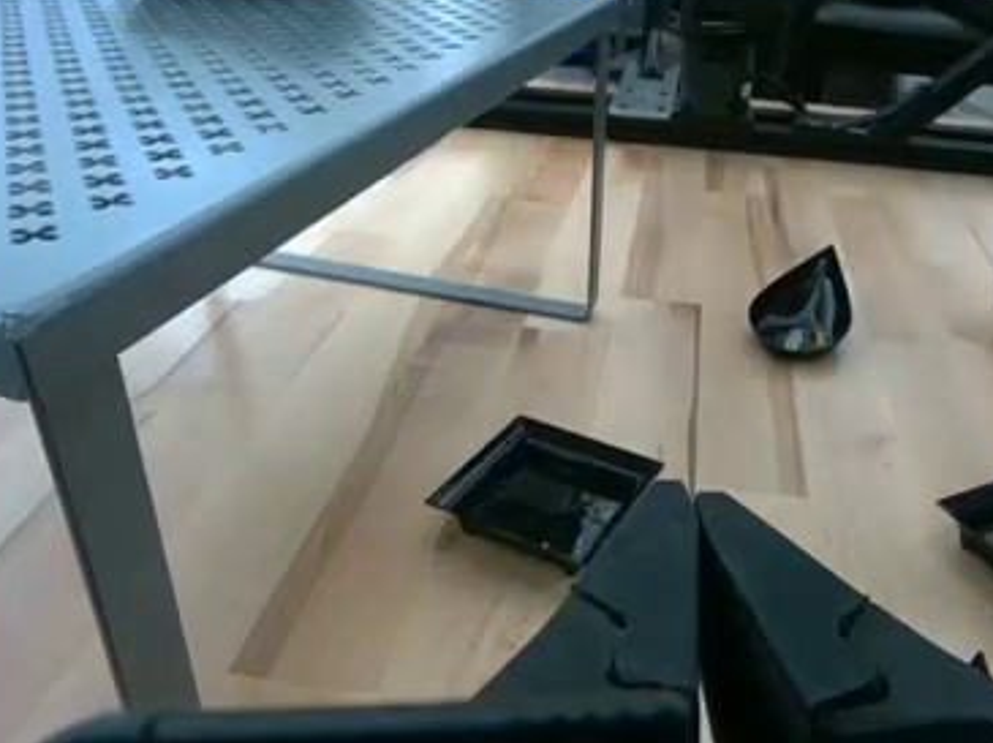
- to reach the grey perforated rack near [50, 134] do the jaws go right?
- no
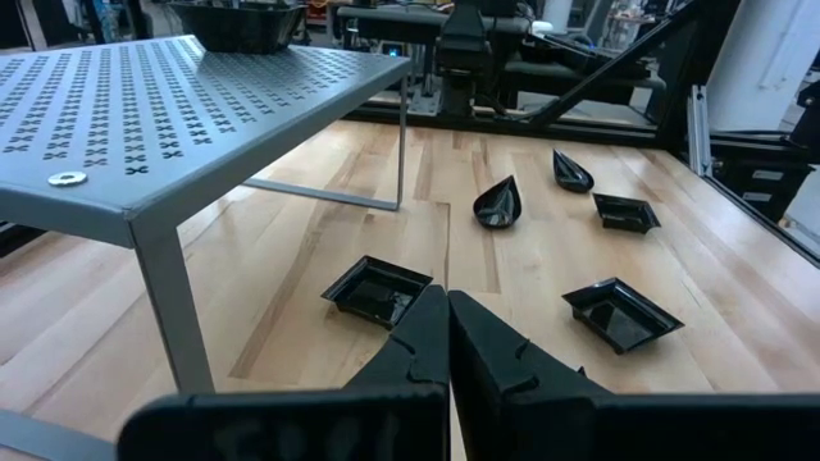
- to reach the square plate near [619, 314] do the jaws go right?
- yes
